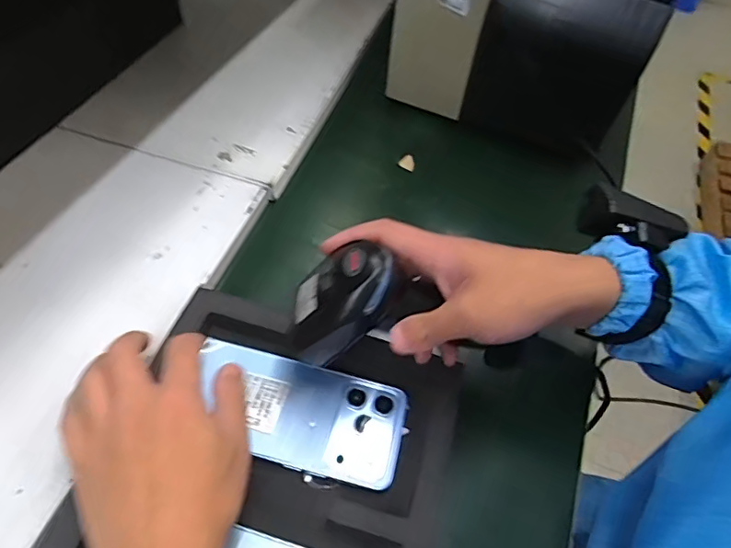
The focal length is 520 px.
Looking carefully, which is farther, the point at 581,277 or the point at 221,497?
the point at 581,277

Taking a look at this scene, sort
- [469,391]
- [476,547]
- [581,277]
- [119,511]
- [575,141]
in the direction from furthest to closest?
[575,141] > [469,391] > [476,547] > [581,277] > [119,511]

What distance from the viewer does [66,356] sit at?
0.380 m

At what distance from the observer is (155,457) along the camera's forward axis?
27.2 centimetres

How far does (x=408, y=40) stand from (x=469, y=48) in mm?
75

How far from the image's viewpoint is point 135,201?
47.9 cm

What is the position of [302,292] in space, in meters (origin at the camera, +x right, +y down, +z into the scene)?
(-0.043, 0.013, 0.353)

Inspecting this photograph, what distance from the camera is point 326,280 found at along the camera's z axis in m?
0.336

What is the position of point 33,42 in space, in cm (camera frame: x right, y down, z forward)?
(-33.5, -23.4, 52.1)

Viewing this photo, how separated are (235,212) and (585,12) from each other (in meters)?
0.379

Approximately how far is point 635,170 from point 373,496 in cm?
181.0

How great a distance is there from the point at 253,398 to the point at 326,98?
38.2cm

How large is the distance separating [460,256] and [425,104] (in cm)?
34.9

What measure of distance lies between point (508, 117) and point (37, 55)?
1.638 ft

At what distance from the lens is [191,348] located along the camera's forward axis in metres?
0.329

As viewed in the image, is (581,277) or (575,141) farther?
(575,141)

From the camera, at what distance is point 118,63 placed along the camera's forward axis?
619 millimetres

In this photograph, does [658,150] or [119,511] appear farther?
[658,150]

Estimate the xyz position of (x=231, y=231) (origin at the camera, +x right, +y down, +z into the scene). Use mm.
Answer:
(-124, -40, 477)

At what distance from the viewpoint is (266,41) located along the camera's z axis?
0.731 m

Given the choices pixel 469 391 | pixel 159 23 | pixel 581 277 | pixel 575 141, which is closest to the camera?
pixel 581 277

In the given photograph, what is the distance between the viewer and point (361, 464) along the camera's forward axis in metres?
0.356

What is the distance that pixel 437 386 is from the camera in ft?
1.396
